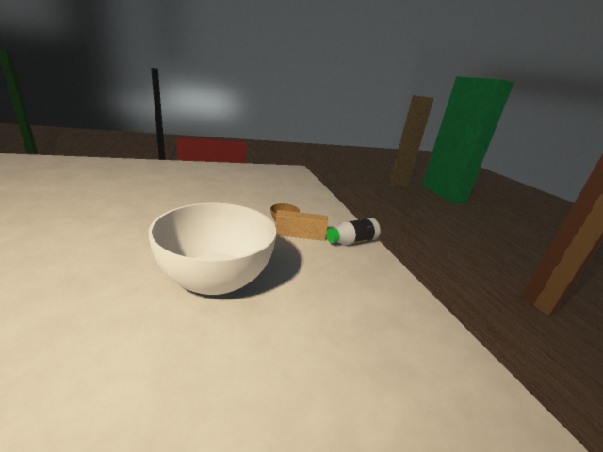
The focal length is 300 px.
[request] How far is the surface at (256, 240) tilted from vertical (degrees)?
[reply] about 24 deg
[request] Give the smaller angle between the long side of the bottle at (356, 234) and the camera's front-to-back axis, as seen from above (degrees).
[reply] about 58 deg
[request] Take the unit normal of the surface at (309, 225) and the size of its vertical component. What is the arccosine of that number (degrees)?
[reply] about 90 deg
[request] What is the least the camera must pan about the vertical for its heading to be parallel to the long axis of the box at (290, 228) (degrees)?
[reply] about 87 deg
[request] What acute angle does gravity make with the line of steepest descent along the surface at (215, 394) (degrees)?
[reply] about 90 deg
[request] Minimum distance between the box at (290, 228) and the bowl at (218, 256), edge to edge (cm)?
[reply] about 9 cm
